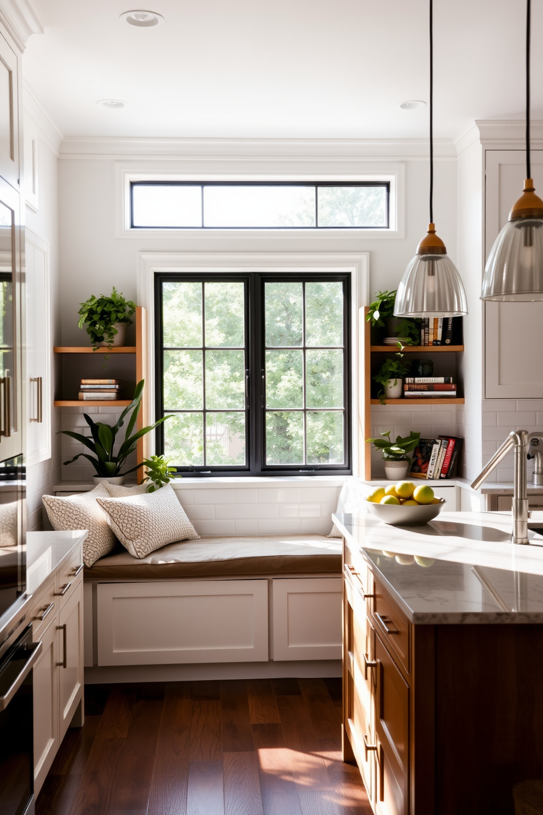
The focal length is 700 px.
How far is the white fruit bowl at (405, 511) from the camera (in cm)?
266.6
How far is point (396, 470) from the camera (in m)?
4.422
